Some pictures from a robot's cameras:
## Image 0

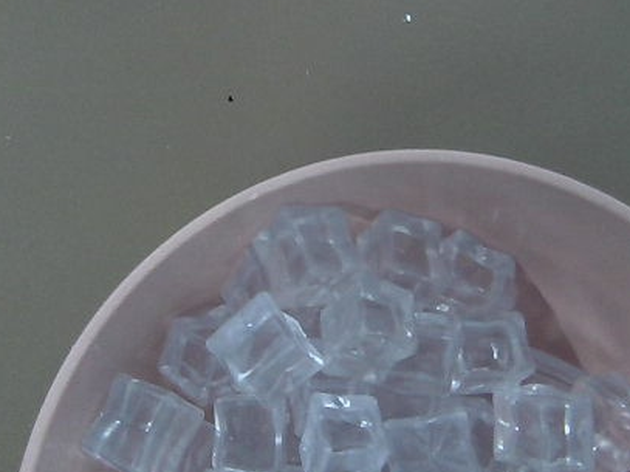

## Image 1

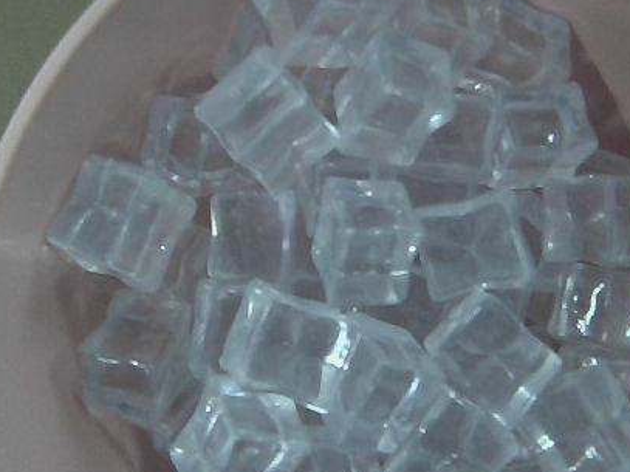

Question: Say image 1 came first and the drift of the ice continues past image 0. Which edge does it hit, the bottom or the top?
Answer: the bottom

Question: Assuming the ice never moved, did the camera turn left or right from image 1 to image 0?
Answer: left

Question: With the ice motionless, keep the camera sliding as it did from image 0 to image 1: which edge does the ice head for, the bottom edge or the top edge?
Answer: the top edge

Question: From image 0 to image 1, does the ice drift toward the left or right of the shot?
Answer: left

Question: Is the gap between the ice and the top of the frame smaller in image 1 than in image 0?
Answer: yes

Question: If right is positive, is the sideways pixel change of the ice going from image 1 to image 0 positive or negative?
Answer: positive

